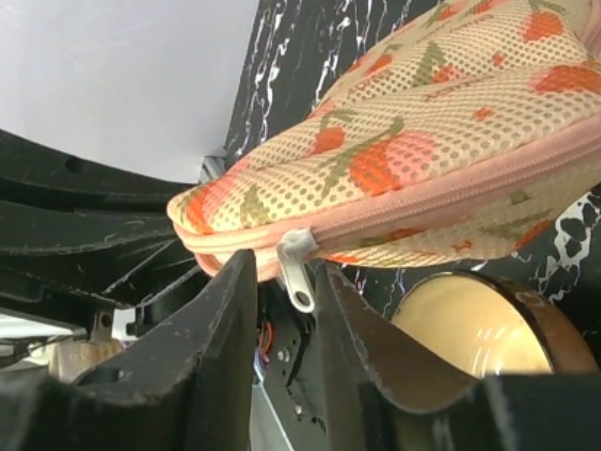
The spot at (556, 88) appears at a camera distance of 16.9 cm.
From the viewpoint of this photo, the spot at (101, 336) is 26.8 cm away.
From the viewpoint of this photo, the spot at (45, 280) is 23.4 cm away.
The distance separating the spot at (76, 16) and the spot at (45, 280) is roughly 57.6 cm.
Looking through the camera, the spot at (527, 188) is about 16.6 cm away.
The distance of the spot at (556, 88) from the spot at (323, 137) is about 7.5 cm.
